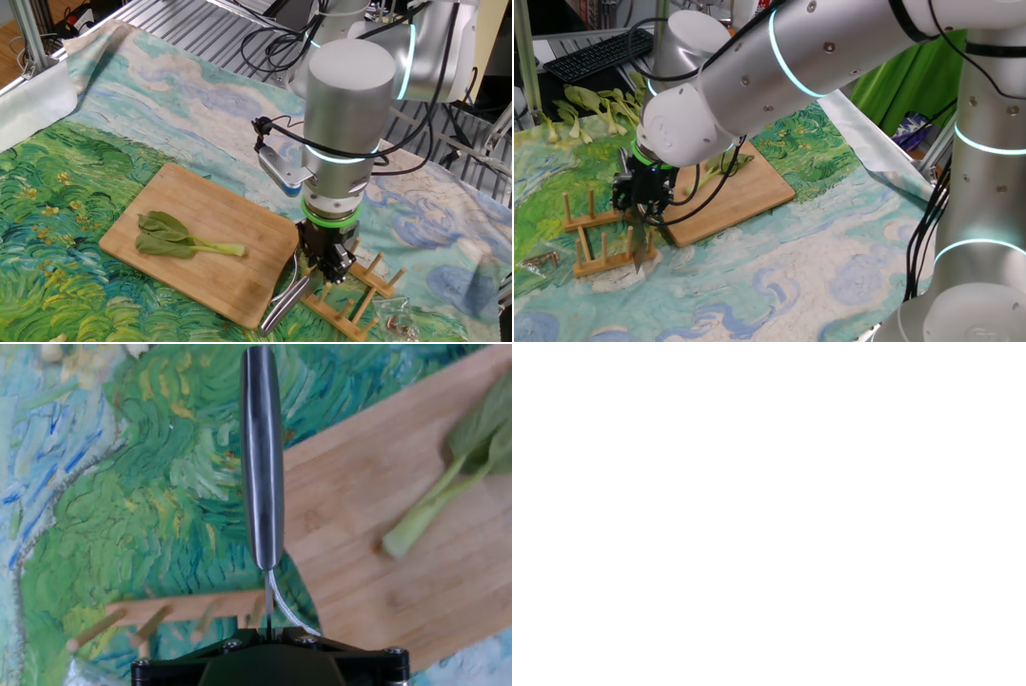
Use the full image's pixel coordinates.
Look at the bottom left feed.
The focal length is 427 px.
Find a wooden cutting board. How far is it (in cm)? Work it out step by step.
Pixel: (365, 515)
Endpoints: (402, 390), (511, 624)
Size in pixels = sqrt((511 - 402)^2 + (624 - 390)^2) = 258 px
Physical size: about 22.4 cm
Distance from the camera = focal length * physical size / size in pixels = 427 * 22.4 / 258 = 37.1 cm
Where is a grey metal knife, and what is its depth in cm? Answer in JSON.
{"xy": [262, 466], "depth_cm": 15.9}
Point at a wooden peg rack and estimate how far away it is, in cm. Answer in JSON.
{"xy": [157, 615], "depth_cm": 35.5}
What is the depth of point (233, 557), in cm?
39.0
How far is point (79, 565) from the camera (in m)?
0.39
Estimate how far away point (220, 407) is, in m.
0.39
